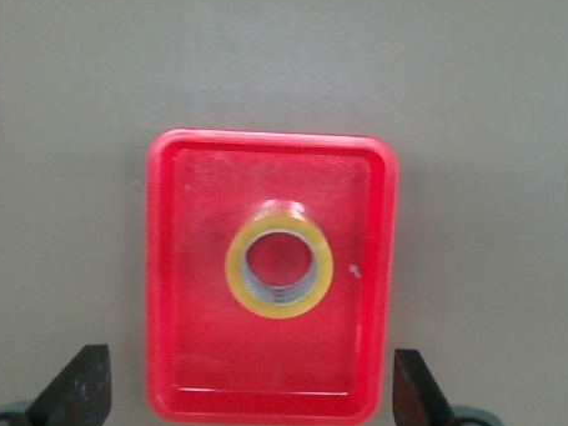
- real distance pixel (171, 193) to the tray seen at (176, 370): 8.4 inches
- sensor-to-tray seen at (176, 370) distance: 22.8 inches
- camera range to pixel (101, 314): 22.3 inches
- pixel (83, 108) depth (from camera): 20.5 inches
